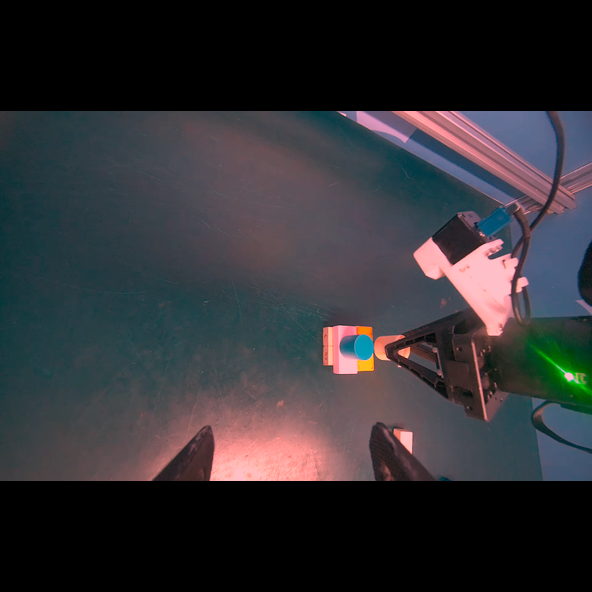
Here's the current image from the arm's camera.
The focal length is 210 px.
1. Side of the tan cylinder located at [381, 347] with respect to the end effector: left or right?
right
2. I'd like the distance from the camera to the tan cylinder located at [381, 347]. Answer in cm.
26.2 centimeters
